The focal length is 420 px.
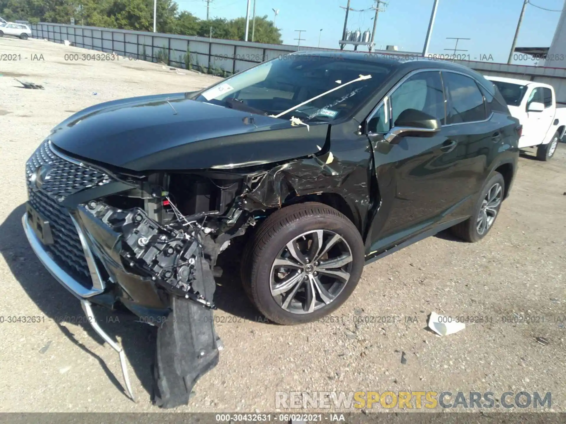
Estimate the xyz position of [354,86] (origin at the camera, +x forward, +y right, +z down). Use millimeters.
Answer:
(3211, 544, -963)

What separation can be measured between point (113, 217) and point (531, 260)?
427cm

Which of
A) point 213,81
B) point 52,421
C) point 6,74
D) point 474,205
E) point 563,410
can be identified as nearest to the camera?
point 52,421

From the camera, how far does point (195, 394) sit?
2305 mm

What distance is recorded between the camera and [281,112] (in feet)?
10.2

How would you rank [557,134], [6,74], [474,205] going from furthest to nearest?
1. [6,74]
2. [557,134]
3. [474,205]

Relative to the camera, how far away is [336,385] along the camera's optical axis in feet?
8.21

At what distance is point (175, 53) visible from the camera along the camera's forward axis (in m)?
32.0

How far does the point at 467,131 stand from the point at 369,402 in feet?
8.38

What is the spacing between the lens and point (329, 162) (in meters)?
2.67

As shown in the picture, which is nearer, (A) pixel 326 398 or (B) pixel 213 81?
(A) pixel 326 398

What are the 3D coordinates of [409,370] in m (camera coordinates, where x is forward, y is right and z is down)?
(2.69, 0.81, 1.02)

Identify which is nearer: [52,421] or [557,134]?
[52,421]

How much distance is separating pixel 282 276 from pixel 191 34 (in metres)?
69.1

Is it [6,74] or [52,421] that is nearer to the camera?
[52,421]

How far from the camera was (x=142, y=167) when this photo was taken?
2.26 metres

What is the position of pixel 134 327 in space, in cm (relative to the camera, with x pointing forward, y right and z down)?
(276, -98, 76)

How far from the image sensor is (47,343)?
257 centimetres

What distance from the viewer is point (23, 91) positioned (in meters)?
11.2

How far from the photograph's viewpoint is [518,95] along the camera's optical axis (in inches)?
344

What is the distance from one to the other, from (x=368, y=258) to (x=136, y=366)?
1.81m

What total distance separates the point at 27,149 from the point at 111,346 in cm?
500

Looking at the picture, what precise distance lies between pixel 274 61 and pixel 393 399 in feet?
10.3
